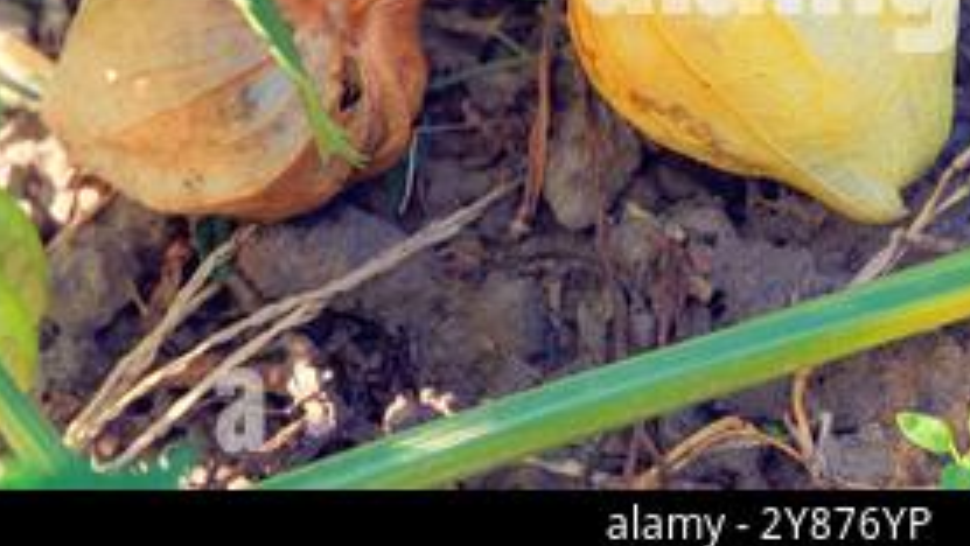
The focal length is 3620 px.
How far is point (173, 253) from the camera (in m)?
0.369
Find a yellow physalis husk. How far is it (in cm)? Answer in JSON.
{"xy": [772, 33], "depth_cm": 34.3}
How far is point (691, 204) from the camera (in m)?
0.366
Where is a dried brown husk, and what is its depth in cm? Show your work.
Position in the image: (222, 78)
Edge pixels: (50, 124), (421, 1)
Size in pixels = sqrt((421 - 50)^2 + (124 - 1)^2) = 391 px
Real size ≈ 3.8 cm
Distance = focal length * real size / size in pixels = 3620 * 3.8 / 391 = 35.2 cm
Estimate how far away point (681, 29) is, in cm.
34.3
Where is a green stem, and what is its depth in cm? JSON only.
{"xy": [782, 341], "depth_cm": 31.9}
